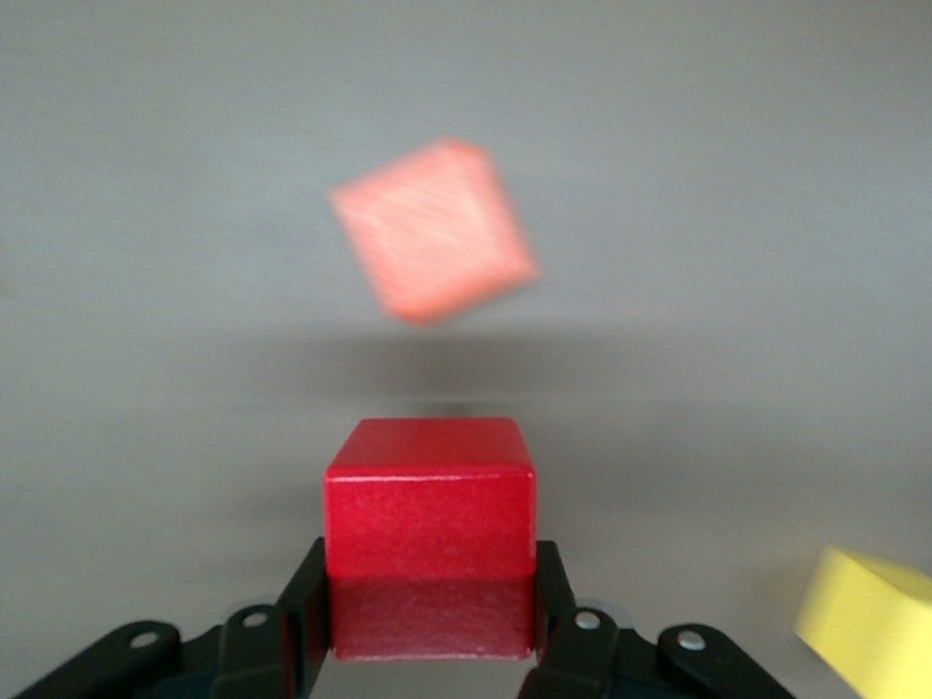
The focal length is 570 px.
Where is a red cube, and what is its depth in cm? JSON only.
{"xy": [431, 510], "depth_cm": 13.6}
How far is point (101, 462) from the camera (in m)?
0.25
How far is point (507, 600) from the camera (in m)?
0.14
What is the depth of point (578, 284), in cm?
25.1
